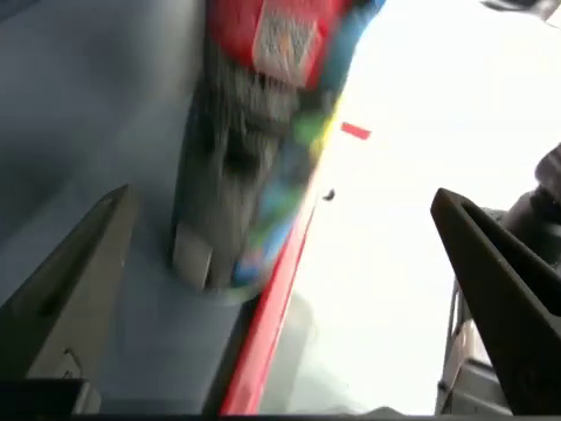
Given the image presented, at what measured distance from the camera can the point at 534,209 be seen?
0.473 m

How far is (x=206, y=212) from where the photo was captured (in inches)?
6.50

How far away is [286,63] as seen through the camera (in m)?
0.111

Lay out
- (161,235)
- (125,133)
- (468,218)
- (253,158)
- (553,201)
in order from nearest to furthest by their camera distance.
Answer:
(468,218) → (253,158) → (161,235) → (125,133) → (553,201)

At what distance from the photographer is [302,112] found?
0.125m

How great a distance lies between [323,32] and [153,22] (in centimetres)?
33.0

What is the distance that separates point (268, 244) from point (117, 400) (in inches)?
3.87

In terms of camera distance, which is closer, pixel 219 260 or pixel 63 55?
pixel 219 260

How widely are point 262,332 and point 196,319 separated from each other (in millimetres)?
40

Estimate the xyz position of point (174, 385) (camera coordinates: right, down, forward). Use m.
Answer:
(-0.051, 0.083, 0.178)

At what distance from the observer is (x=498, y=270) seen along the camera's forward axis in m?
0.096

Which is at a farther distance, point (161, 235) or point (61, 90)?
point (61, 90)

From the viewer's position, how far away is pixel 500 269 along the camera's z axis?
9.5cm

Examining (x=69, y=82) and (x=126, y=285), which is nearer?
(x=126, y=285)

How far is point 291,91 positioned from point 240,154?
31mm

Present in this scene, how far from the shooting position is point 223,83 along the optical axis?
12.1 cm

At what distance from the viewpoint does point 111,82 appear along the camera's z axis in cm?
29.8

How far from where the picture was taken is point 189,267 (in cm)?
19.9

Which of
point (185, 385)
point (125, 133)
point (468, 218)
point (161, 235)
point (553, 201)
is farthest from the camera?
point (553, 201)

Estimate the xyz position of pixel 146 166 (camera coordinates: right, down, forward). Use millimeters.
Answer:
(-91, -29, 255)

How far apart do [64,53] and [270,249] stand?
26.0 centimetres

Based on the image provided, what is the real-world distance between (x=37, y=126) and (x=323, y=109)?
8.67 inches

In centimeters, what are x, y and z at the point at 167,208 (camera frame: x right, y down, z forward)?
(-7.2, -0.1, 24.0)
